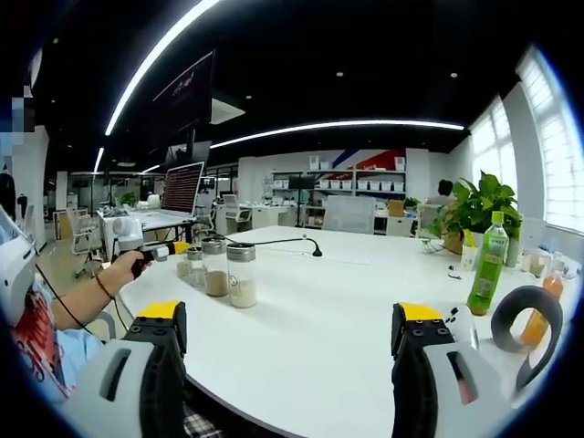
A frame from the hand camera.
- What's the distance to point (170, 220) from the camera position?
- 688mm
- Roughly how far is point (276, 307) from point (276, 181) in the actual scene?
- 5578mm
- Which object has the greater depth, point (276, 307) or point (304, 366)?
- point (276, 307)
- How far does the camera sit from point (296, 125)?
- 3833mm
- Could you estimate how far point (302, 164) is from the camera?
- 5516mm
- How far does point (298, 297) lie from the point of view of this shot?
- 402mm
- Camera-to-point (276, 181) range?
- 5759mm
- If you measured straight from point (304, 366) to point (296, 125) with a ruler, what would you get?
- 4256mm
